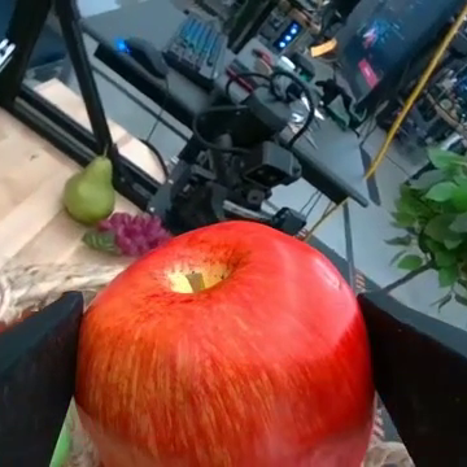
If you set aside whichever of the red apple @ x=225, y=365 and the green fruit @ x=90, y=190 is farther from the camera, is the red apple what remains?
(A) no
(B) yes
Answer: B
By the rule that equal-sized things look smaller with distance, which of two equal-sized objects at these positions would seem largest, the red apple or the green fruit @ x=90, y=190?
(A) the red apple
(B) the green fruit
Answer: A
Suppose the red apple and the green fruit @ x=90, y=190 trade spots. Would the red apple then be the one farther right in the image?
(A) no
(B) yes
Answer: A
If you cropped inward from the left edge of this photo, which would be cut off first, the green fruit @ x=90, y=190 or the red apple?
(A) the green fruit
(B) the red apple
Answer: A
